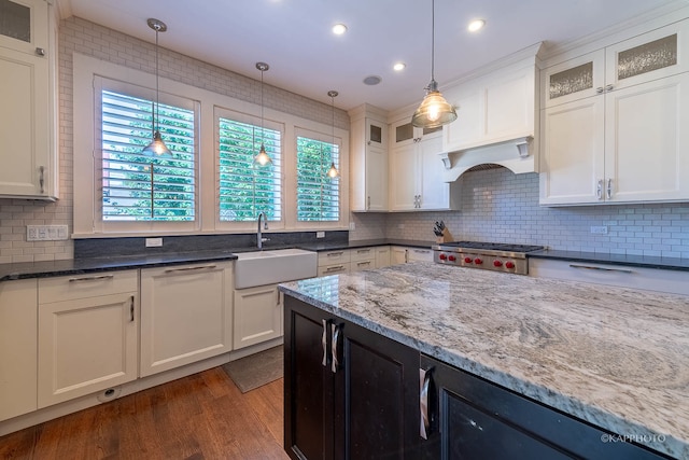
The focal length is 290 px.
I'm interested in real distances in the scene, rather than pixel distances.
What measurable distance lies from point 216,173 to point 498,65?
10.1 ft

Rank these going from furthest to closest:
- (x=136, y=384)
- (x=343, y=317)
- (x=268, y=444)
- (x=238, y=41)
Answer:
1. (x=238, y=41)
2. (x=136, y=384)
3. (x=268, y=444)
4. (x=343, y=317)

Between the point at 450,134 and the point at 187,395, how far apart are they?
3549 mm

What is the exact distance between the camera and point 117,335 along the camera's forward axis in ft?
6.75

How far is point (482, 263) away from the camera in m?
2.92

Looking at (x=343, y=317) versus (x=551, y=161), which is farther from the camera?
(x=551, y=161)

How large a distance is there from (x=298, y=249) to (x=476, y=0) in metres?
2.69

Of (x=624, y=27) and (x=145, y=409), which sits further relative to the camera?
(x=624, y=27)

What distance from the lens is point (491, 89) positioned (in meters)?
3.02

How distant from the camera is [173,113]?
2.74 meters

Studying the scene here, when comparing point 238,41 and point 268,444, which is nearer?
point 268,444

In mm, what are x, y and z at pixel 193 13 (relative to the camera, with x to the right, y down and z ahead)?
(-1168, -1670, 2242)

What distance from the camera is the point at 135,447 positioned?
5.46 feet

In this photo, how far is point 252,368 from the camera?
8.31ft

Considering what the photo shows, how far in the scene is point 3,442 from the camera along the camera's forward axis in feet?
5.58

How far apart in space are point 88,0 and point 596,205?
178 inches

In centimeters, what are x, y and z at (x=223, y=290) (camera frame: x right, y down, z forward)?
(-106, 53, 253)

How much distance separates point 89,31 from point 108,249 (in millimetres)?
1778

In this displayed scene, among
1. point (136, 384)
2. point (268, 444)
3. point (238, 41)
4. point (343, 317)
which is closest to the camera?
point (343, 317)

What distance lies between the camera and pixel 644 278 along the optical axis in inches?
85.0

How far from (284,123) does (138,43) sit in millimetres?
1499

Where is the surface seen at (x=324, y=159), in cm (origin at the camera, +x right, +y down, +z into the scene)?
(-27, -95, 396)

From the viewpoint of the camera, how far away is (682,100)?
214 centimetres
